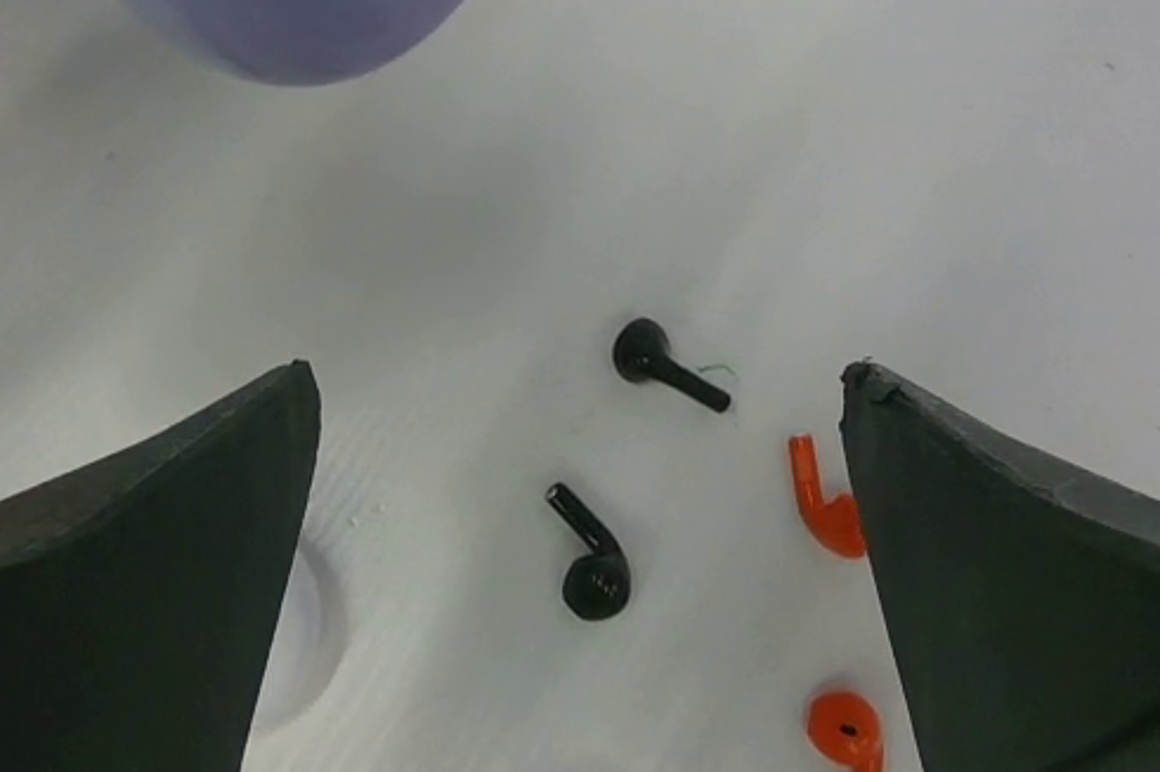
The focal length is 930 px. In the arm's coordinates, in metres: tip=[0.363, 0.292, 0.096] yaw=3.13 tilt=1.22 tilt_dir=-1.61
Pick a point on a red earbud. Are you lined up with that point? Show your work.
Red earbud: at (835, 522)
Spot straight below the gripper: (549, 454)
Offset right in the image ≈ 0.068 m
Offset up in the image ≈ -0.016 m
Image right, in the arm's axes = (cos(yaw), sin(yaw)) = (cos(3.13), sin(3.13)) = (-1.000, 0.012)
Image up, in the arm's axes = (-sin(yaw), cos(yaw)) = (-0.012, -1.000)
Move = offset right × image right + offset up × image up = 0.068 × (-1.000, 0.012) + (-0.016) × (-0.012, -1.000) = (-0.068, 0.017) m
Target = tip + move = (0.363, 0.292) + (-0.068, 0.017) = (0.295, 0.309) m
Distance to move = √((-0.068)² + 0.017²) = 0.070 m
Lined up (within 0.02 m)? 0.070 ≥ 0.02, so no
